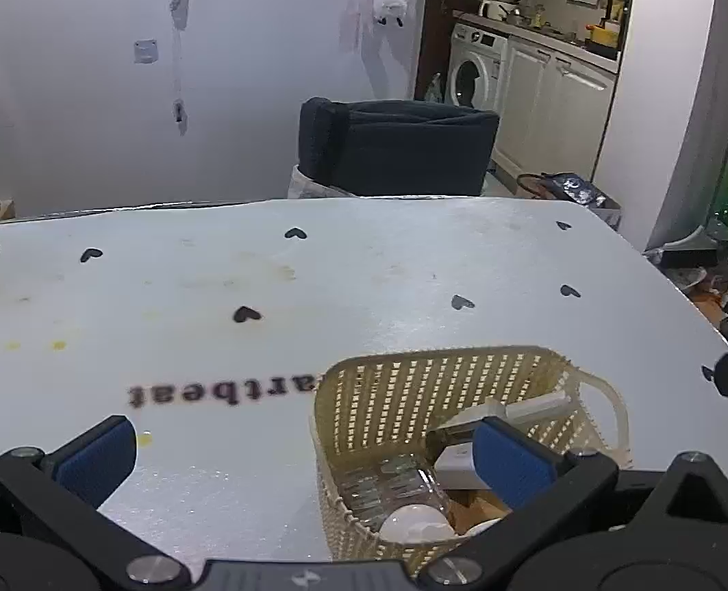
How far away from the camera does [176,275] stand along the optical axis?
0.541 meters

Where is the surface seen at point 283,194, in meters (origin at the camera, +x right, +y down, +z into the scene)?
(-0.211, -0.269, 1.338)

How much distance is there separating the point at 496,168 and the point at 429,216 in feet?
7.431

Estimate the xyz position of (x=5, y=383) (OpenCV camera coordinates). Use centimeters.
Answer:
(-32.2, 8.0, 37.4)

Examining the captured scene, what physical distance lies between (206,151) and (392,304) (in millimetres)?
878

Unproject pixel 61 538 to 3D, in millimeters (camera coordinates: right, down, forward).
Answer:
(-44, 37, 60)

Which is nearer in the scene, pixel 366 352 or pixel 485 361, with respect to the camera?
pixel 485 361

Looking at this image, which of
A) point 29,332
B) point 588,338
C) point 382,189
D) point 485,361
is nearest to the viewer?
point 485,361

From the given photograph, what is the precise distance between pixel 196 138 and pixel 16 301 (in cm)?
83.0

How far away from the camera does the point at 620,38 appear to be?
1767 mm

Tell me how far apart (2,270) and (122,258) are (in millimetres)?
159

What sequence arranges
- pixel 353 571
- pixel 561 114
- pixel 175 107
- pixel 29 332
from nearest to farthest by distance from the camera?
pixel 353 571 → pixel 29 332 → pixel 175 107 → pixel 561 114

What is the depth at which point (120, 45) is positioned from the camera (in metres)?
1.003

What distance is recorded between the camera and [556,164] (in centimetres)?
229.4

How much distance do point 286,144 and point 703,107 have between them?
4.862 feet

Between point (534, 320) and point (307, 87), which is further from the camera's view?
point (307, 87)

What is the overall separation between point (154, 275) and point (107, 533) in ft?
1.697

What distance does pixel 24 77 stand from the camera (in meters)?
0.959

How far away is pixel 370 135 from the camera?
2.785 ft

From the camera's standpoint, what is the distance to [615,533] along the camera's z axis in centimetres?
6.6

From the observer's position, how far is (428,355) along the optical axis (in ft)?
1.126

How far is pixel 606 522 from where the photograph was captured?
8.6 cm

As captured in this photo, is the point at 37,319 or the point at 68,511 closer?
the point at 68,511
